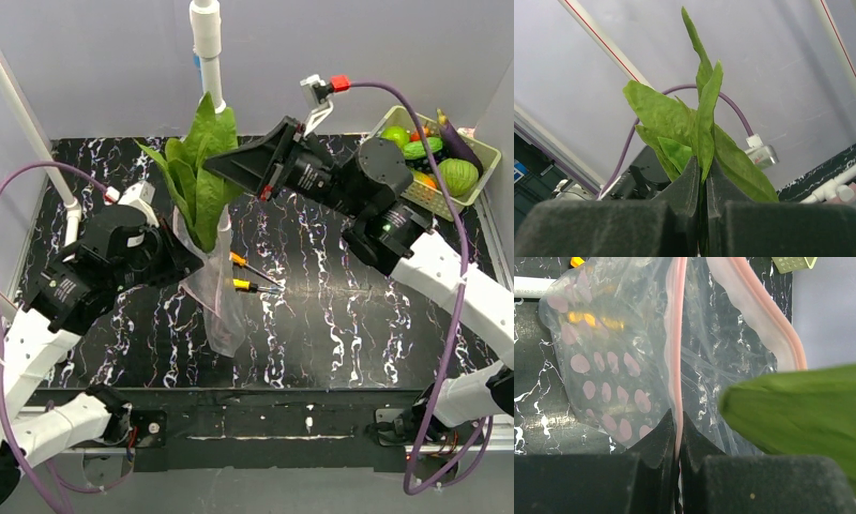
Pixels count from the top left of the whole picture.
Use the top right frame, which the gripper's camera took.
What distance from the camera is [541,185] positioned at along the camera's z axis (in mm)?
2426

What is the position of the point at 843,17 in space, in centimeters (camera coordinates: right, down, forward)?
(42.0, -29.3, 57.4)

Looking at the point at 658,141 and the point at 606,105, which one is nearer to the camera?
the point at 658,141

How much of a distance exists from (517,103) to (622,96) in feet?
0.97

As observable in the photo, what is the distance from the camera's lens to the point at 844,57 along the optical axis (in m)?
0.47

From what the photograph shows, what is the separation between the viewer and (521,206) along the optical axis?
219.8cm

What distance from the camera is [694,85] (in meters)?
0.65

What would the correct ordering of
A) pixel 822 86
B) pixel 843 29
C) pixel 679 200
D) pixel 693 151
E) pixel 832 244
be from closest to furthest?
1. pixel 832 244
2. pixel 679 200
3. pixel 693 151
4. pixel 843 29
5. pixel 822 86

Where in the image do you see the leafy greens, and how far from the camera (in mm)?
[704,128], 118 mm

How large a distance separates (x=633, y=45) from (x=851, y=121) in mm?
697

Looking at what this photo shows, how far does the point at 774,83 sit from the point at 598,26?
1.551 ft

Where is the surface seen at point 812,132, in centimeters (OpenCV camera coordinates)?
(40.6, 1.1, 70.4)

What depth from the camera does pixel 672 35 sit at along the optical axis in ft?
2.02

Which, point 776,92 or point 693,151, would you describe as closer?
point 693,151

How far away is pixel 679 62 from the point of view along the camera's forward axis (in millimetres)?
642

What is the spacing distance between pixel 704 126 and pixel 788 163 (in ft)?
2.39

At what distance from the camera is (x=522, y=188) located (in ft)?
7.49

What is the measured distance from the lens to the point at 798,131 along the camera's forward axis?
2.313 ft
